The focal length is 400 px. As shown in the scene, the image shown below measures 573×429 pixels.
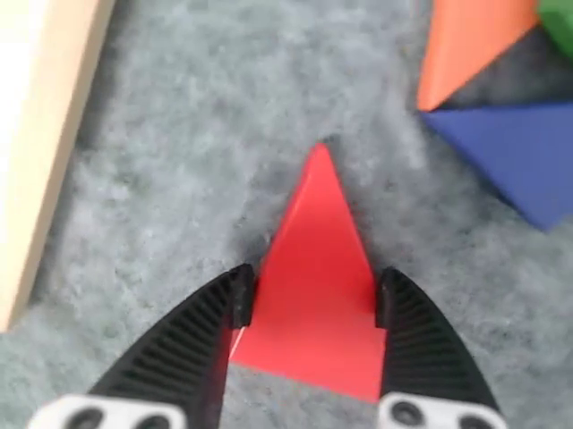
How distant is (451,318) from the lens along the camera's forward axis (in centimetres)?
12.9

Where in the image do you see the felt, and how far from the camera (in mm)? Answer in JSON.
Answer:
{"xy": [179, 108], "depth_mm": 105}

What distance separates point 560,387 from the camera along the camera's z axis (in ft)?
0.459

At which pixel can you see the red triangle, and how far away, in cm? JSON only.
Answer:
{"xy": [315, 259], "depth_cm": 11.3}

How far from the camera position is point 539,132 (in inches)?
3.96

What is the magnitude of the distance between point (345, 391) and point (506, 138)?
0.303ft

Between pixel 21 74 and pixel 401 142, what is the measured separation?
0.323 ft

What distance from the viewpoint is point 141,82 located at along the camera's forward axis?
4.05 inches

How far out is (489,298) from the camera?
0.126 m

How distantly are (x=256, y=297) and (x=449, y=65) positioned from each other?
80 mm

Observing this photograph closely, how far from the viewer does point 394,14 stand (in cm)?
9.7

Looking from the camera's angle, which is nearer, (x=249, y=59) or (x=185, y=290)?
(x=249, y=59)

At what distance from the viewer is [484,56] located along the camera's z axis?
9.7 cm

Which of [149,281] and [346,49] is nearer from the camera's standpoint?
[346,49]

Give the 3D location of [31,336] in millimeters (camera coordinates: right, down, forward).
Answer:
(-85, 39, 130)

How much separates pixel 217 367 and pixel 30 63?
0.087 m

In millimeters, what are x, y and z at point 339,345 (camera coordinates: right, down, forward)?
(14, 40, 125)

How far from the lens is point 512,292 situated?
125mm
